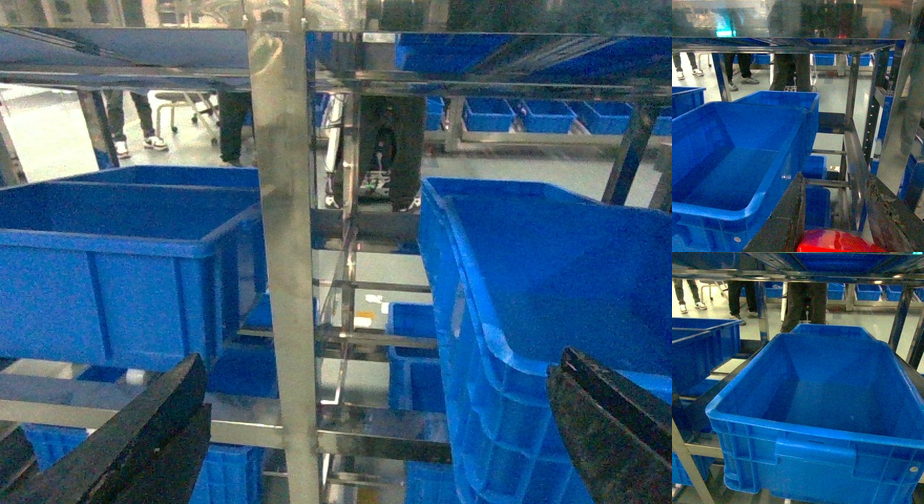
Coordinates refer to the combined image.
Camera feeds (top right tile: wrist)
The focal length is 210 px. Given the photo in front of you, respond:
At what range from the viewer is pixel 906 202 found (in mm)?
388

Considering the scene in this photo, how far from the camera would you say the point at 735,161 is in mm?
661

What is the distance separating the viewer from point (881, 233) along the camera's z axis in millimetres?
76

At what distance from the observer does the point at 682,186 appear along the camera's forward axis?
21.81 inches

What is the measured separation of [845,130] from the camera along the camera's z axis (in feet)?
3.14

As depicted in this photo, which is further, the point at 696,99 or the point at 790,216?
the point at 696,99

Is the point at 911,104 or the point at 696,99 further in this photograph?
the point at 696,99

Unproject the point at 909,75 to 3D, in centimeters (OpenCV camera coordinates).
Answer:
(11.8, -5.4, 21.8)

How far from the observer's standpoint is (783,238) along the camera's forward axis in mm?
61

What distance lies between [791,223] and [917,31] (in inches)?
8.26

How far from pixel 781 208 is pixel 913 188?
370 mm

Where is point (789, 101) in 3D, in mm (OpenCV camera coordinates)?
(-41, -123, 1072)

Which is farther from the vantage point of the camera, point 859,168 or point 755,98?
point 755,98

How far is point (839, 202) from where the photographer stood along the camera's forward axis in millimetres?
1215

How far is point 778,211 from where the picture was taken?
0.239ft

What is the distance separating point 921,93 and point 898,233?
0.21 m

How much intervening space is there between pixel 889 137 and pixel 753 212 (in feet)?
0.63
